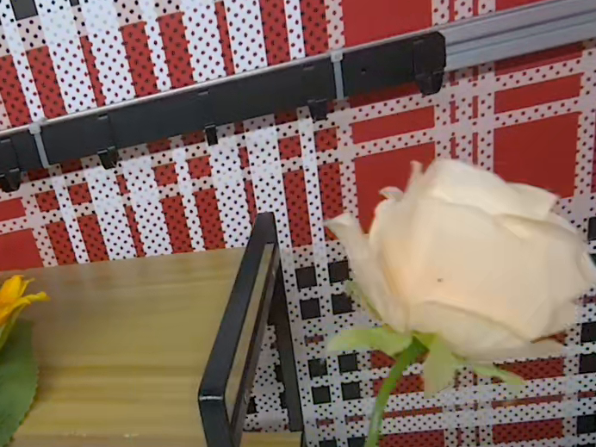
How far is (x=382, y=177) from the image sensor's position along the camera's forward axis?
1.782 ft

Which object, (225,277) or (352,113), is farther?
(352,113)

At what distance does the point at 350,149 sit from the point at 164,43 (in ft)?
0.59

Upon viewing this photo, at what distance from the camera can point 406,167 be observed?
54.3cm

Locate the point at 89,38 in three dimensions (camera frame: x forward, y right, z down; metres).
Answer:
(0.446, -0.168, -0.139)

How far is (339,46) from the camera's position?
49.2 cm

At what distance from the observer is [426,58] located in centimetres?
47.1

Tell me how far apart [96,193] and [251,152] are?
14.2 centimetres

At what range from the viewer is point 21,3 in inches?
16.77

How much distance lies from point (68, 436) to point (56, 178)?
27.0cm

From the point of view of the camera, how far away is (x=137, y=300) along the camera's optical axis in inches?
15.58

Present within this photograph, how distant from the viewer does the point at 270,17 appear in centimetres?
47.2

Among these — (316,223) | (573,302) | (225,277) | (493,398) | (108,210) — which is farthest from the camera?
(493,398)

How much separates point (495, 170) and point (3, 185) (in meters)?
0.43

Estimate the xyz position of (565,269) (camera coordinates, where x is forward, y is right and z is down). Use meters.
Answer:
(0.183, 0.072, 0.013)

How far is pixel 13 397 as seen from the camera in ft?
0.93

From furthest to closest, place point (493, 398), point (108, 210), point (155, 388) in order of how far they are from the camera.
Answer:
point (493, 398), point (108, 210), point (155, 388)

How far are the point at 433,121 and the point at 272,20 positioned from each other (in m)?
0.16

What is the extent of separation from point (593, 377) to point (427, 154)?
11.34 inches

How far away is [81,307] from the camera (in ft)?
1.29

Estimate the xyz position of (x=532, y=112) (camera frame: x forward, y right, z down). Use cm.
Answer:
(54.5, 18.6, -8.5)

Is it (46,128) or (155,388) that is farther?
(46,128)

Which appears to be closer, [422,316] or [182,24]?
[422,316]
